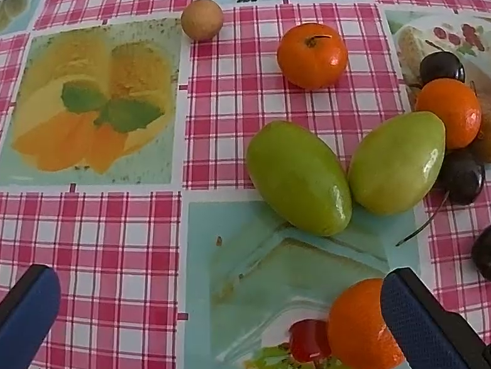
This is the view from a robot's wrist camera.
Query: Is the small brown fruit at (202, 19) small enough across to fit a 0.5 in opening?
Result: no
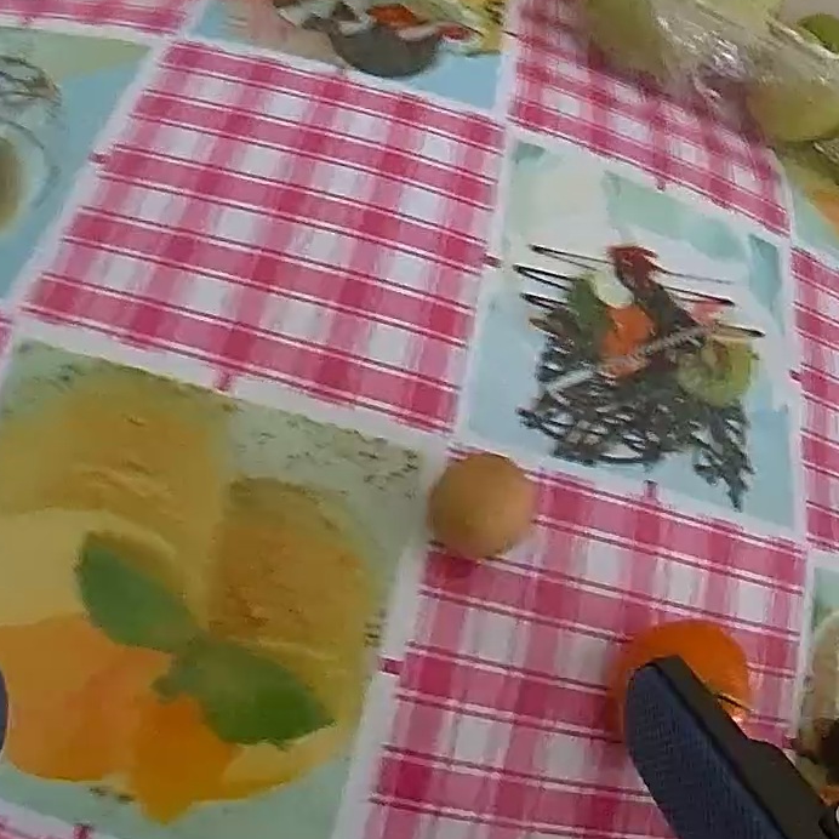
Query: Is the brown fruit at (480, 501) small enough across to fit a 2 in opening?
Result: yes
